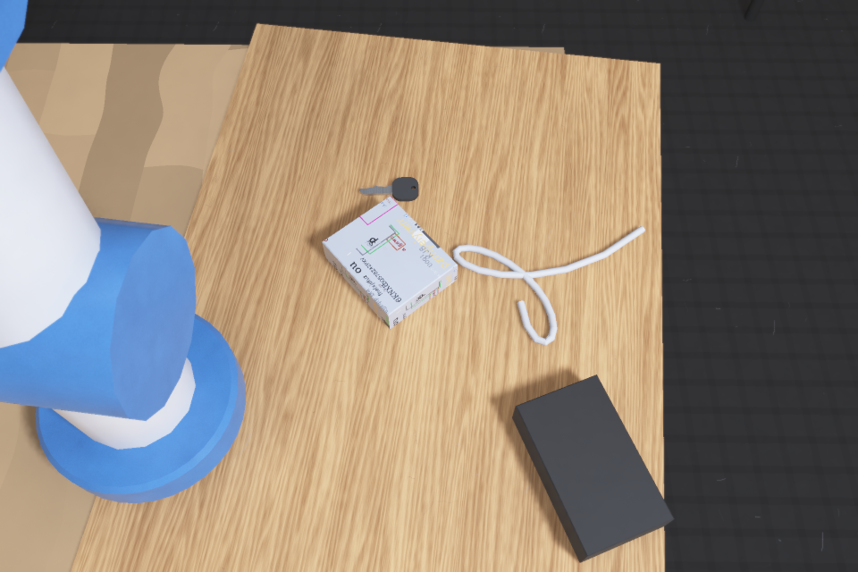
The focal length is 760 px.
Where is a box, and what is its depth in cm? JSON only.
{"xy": [590, 468], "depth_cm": 51.9}
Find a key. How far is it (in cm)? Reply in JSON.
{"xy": [396, 189], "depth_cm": 65.8}
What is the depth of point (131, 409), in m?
0.399
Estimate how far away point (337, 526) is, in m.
0.527
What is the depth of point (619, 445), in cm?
52.6
